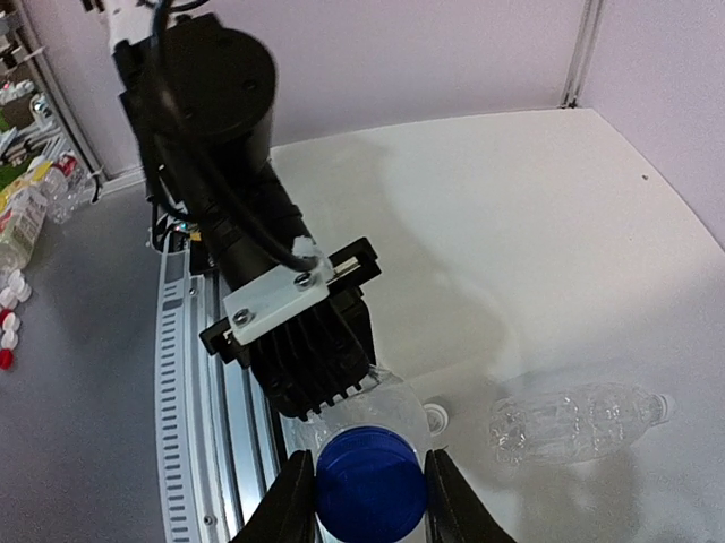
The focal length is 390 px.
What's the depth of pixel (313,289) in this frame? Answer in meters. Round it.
0.13 m
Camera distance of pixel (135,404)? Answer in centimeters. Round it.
37 cm
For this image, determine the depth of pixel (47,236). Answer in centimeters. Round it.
55 cm
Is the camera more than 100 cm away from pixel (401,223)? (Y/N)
N
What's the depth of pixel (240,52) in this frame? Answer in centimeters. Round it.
13 cm
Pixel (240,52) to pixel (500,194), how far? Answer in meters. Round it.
0.48 m
